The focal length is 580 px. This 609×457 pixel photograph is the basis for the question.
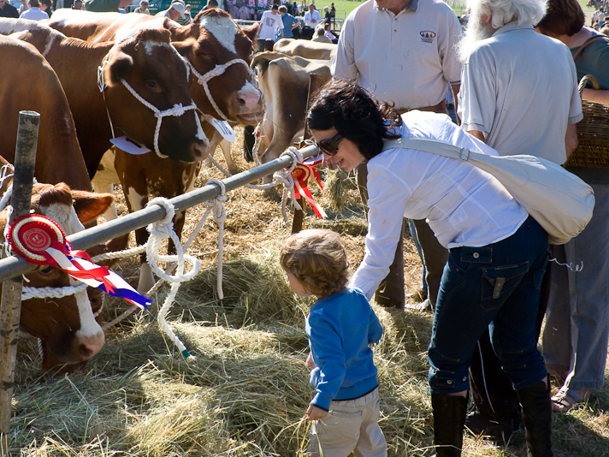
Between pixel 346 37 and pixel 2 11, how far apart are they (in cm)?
1139

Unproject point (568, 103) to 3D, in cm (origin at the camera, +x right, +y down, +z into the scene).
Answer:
(117, -56, 256)

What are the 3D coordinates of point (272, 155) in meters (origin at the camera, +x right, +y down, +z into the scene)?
(-0.40, -0.91, 7.26)

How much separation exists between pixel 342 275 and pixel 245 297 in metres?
2.14

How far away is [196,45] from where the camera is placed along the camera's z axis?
4.58 metres

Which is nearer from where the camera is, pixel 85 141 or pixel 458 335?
pixel 458 335

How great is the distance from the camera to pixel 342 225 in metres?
6.19

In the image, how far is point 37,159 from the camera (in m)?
3.09

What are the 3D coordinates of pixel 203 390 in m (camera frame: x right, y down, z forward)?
(-0.47, 0.74, 2.69)

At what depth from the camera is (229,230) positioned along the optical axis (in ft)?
19.5

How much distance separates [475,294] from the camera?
2.13m

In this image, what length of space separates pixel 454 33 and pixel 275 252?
2.12 metres

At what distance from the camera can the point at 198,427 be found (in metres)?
2.36

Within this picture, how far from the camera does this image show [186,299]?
13.3ft

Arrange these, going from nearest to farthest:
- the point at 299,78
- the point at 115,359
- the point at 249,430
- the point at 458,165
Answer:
1. the point at 458,165
2. the point at 249,430
3. the point at 115,359
4. the point at 299,78

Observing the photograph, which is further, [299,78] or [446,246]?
[299,78]

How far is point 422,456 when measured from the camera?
2.59 meters

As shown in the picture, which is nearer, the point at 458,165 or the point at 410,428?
the point at 458,165

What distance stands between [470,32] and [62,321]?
7.19ft

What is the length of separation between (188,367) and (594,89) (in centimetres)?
245

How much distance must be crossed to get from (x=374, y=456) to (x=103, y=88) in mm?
2828

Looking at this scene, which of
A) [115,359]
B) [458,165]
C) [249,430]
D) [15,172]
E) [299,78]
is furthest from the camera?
[299,78]

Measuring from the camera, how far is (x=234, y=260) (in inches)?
185
